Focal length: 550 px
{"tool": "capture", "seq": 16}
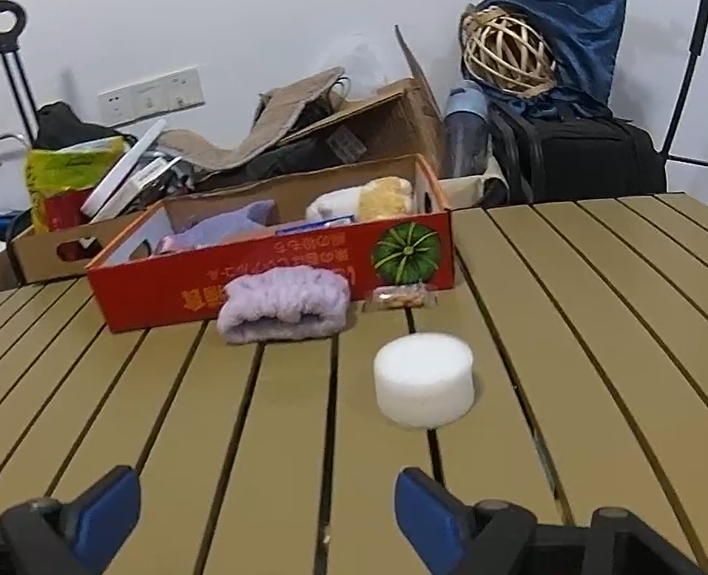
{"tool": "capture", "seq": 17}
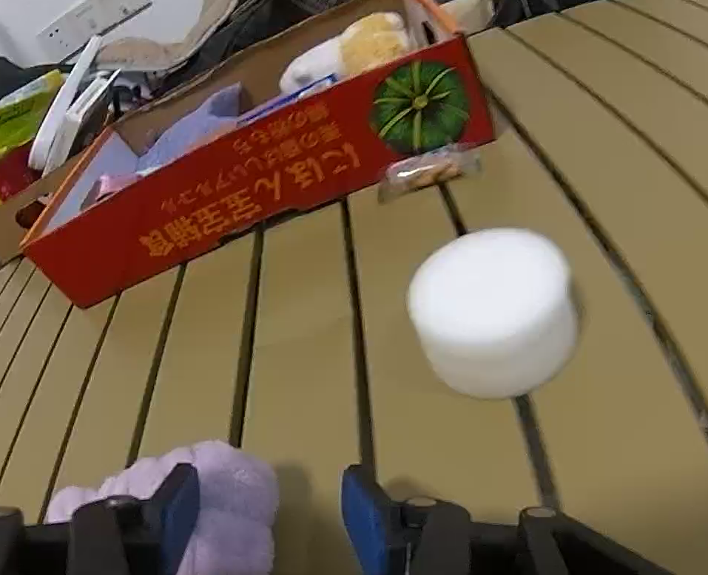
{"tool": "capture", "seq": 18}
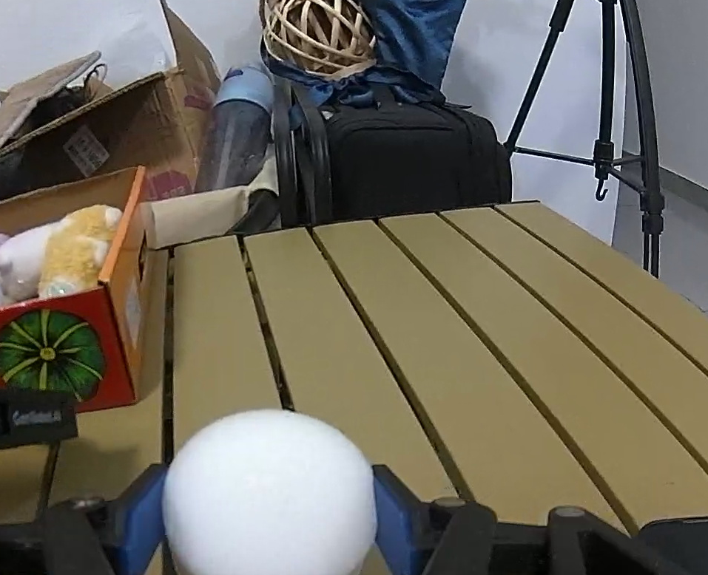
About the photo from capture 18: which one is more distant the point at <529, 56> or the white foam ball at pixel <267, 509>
The point at <529, 56>

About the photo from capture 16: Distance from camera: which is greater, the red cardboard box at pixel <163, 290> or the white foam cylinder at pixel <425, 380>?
The red cardboard box

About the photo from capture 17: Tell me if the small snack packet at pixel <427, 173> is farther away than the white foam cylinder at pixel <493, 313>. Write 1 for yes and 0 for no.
1

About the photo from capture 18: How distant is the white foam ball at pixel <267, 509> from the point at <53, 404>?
0.122 m

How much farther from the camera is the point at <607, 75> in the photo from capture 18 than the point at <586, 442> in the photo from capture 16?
0.534 m

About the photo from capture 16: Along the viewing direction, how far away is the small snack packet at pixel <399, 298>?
0.451 m

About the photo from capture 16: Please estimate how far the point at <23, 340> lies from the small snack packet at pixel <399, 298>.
0.404 m

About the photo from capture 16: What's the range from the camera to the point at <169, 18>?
1.097 m

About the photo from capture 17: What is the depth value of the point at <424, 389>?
0.209 m

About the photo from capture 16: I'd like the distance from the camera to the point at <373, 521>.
0.252 m

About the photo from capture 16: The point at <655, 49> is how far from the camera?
1.080 m

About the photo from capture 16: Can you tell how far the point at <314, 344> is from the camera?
0.424 m

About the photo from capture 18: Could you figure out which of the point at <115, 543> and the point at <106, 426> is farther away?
The point at <106, 426>

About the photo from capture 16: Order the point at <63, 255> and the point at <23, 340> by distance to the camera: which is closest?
The point at <23, 340>

